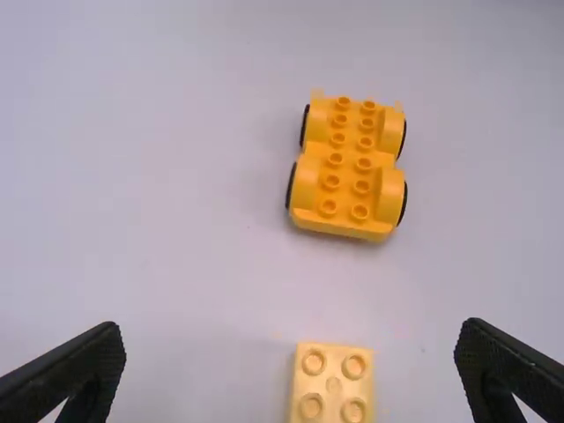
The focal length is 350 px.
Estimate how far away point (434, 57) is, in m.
0.286
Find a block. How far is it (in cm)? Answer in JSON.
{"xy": [333, 383], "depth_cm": 13.7}
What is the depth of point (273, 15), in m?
0.310
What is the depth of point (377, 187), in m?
0.179
